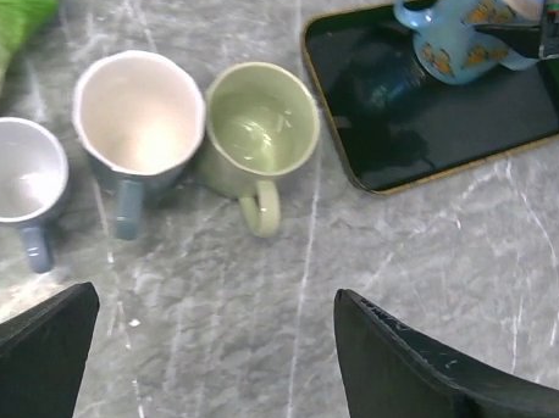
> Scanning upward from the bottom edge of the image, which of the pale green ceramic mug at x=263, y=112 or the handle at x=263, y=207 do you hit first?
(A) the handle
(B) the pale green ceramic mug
A
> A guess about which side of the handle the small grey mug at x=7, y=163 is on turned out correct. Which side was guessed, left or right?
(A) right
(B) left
B
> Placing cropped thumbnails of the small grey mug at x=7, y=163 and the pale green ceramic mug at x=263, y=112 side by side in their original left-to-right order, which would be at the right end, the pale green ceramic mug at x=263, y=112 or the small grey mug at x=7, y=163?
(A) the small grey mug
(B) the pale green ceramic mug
B
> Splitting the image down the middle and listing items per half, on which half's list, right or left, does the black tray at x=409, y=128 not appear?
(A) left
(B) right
A
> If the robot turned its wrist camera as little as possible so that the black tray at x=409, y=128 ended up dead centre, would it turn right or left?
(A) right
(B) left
A
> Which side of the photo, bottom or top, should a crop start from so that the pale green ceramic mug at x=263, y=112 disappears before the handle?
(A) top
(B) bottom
A
